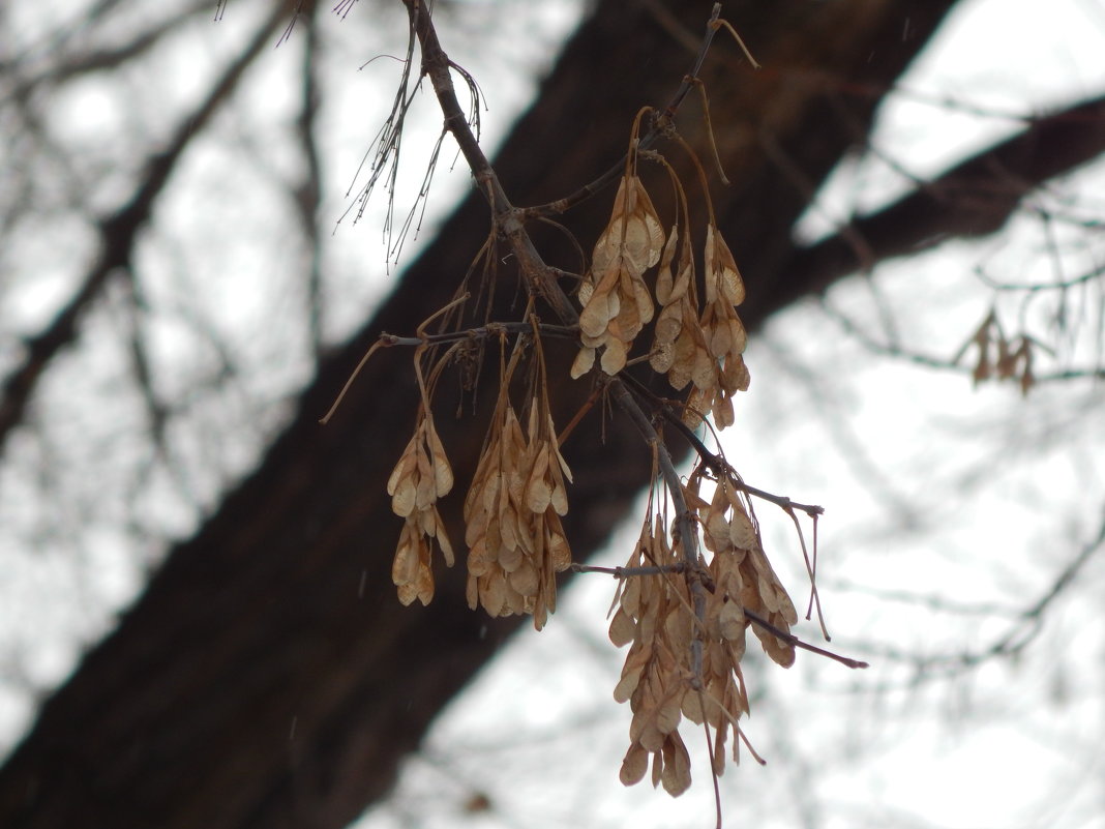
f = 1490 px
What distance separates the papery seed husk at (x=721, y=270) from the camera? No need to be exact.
About 24 inches from the camera.
